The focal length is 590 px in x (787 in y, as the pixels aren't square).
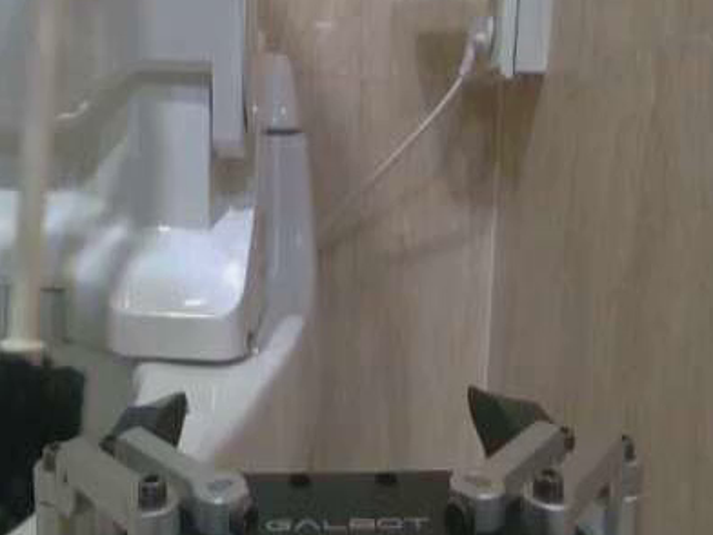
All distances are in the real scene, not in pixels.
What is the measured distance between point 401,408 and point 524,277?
9.28 inches

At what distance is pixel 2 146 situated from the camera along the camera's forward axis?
1.403ft

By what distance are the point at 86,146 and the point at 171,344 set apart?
133 millimetres

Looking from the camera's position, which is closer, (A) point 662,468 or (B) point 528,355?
(A) point 662,468

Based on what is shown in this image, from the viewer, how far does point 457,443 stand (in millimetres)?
851

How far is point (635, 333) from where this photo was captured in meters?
0.456

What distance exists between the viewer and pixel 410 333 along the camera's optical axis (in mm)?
815

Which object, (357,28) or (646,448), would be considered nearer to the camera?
(646,448)

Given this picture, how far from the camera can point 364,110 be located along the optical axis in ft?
2.515

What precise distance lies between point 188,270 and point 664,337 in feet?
1.097

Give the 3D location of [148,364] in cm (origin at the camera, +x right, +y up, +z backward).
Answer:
(-14.9, -5.2, -40.4)

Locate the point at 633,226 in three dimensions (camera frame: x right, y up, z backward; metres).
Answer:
(0.208, 0.024, -0.461)

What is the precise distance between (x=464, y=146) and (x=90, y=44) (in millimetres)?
506

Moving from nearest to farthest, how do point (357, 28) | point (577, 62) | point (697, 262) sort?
point (697, 262) < point (577, 62) < point (357, 28)

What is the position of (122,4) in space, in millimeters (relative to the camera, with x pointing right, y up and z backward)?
(-164, 137, -388)

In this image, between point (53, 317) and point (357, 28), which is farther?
point (357, 28)

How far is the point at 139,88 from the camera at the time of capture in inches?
16.09

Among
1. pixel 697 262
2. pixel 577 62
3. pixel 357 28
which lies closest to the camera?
pixel 697 262

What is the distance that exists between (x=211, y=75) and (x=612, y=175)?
32.8 centimetres

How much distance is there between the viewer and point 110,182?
425 mm

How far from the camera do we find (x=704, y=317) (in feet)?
1.242

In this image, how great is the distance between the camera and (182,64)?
40.1 centimetres

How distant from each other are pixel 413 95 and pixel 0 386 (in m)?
0.565
